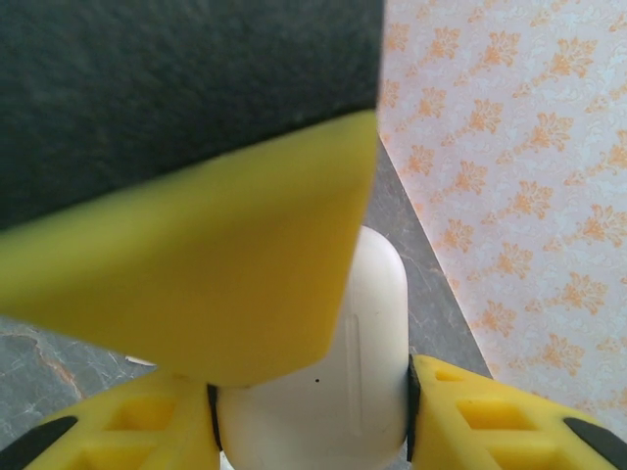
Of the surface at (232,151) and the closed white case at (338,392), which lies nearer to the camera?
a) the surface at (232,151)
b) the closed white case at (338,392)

a

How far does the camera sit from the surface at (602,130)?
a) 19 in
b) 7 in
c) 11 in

a

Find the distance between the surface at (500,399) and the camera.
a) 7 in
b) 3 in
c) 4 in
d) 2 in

b

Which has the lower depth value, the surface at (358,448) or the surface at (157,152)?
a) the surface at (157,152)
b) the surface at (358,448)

a

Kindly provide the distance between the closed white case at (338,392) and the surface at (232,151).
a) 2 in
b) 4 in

a

